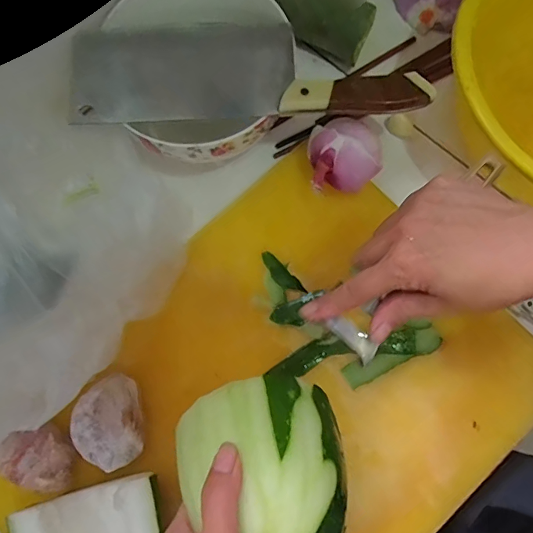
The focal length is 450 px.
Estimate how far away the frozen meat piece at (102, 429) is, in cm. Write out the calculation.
Endpoints: (109, 375), (109, 473)
True size ≈ 8.0 cm
Apparent size = 473 - 375 = 98 px
Depth = focal length × true size / apparent size = 450 × 8.0 / 98 = 36.7 cm
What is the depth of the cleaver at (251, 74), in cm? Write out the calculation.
Endpoints: (68, 97), (430, 83)
True size ≈ 31.0 cm
Apparent size = √((430 - 68)² + (97 - 83)²) = 362 px
Depth = focal length × true size / apparent size = 450 × 31.0 / 362 = 38.5 cm
